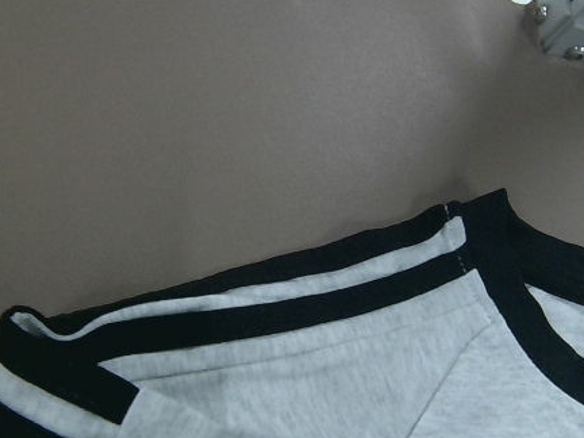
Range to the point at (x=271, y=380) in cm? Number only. 22.2
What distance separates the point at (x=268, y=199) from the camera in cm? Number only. 25.2
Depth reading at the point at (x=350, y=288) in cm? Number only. 24.3
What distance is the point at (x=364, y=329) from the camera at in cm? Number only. 23.9
